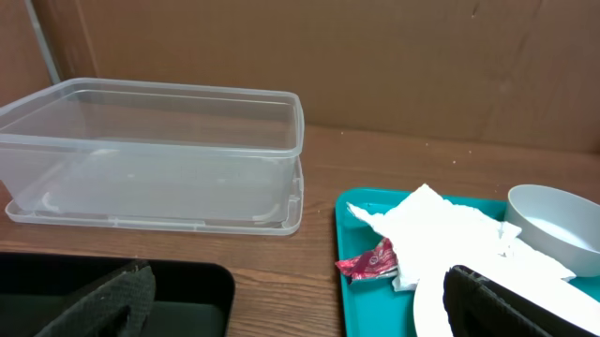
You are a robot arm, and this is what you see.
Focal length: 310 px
For someone standing in front of the camera and facing it, is the white bowl at pixel column 557, row 216 to their left or right?
Left
Left or right: which direction should I push the white napkin at pixel column 438, row 230 to close its gap with the photo's centre line?
Left
